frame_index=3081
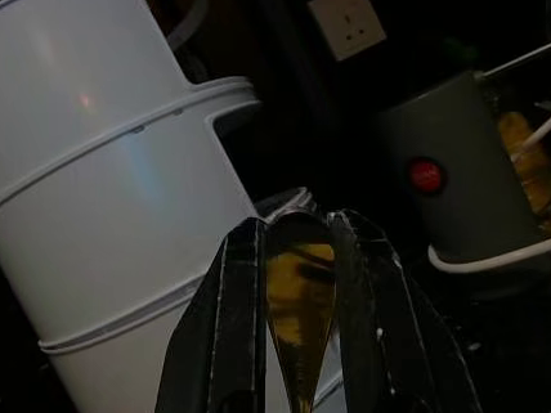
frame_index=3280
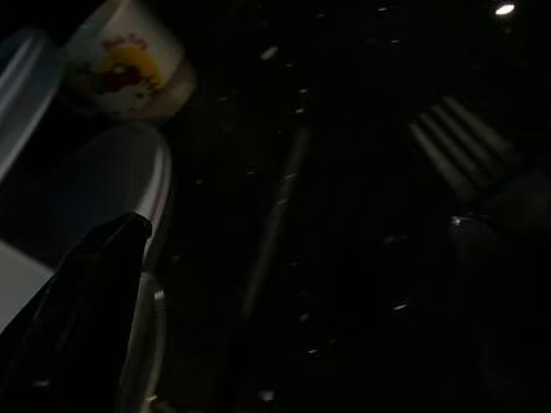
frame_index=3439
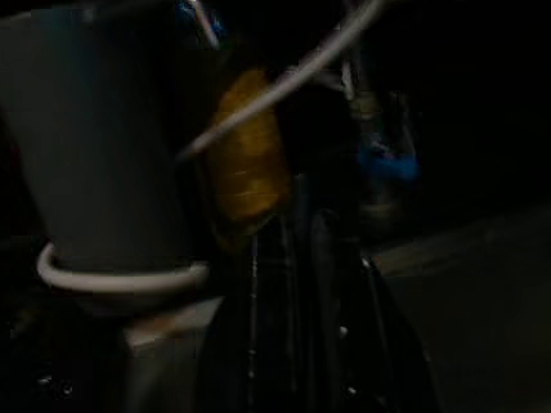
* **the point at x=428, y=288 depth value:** 43 cm.
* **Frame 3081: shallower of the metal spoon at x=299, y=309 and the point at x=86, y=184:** The metal spoon at x=299, y=309.
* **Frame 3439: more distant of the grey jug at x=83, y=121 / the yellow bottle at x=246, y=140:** The yellow bottle.
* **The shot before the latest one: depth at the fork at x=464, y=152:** 17 cm.
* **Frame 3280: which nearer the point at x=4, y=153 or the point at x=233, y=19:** The point at x=4, y=153.
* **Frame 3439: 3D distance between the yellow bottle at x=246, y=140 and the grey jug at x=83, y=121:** 14 cm.
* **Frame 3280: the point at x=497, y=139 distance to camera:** 17 cm.
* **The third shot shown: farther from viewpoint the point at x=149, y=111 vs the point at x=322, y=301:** The point at x=149, y=111.
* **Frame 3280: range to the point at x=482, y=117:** 18 cm.
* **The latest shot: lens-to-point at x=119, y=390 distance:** 36 cm.
